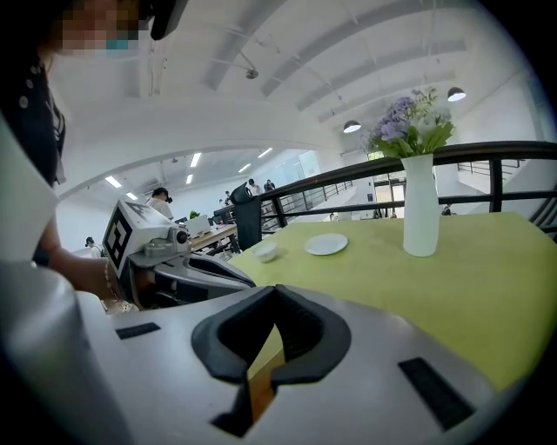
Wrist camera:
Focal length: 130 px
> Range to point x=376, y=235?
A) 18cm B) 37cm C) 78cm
B
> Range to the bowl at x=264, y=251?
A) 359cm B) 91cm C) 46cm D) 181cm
C
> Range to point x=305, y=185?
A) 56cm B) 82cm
B
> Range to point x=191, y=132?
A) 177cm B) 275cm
A
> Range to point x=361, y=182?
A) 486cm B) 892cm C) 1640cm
A
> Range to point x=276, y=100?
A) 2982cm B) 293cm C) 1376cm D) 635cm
B
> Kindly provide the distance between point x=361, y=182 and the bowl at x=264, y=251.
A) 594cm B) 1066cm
A
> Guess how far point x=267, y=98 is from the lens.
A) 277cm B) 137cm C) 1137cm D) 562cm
A
